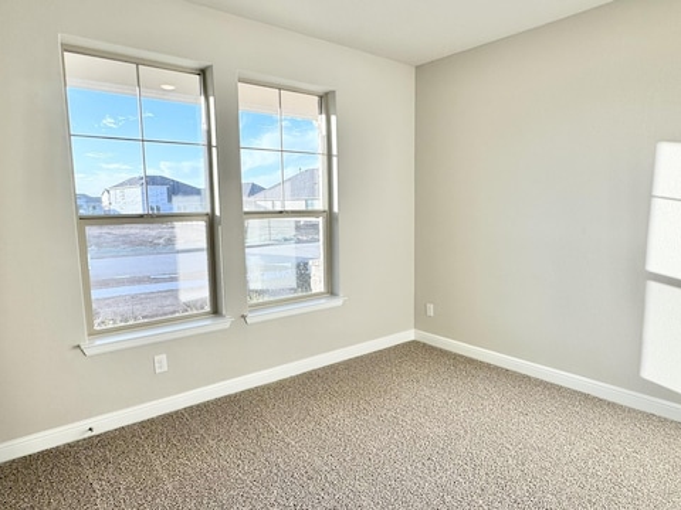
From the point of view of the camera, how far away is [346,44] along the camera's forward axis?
3.45 meters

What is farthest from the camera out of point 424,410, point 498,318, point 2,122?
point 498,318

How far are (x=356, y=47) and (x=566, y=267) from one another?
2.38 metres

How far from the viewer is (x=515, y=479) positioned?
6.91ft

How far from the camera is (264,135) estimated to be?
333cm

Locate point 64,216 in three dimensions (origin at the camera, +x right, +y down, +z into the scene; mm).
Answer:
(-1538, -217, 2443)

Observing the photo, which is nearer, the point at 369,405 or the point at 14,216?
the point at 14,216

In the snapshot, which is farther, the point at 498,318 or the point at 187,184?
the point at 498,318

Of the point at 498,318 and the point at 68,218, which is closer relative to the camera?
the point at 68,218

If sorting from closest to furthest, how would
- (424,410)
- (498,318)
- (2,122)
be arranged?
(2,122)
(424,410)
(498,318)

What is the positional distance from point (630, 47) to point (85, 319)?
3720 millimetres

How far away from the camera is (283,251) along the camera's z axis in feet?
11.4

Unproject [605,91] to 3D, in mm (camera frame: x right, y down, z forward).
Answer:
(1744, -1079, 2786)

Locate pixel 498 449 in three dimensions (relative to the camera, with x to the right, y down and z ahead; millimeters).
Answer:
(879, 1082, 2362)

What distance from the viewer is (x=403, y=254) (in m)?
4.13

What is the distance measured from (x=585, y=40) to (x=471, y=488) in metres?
2.88

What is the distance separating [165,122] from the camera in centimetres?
285

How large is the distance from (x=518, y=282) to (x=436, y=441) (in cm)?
153

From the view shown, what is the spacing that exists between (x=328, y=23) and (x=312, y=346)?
246cm

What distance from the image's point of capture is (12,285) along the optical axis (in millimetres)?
2317

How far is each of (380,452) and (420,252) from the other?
216 centimetres

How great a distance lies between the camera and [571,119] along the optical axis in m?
2.97

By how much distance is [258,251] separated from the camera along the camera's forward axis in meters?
3.33
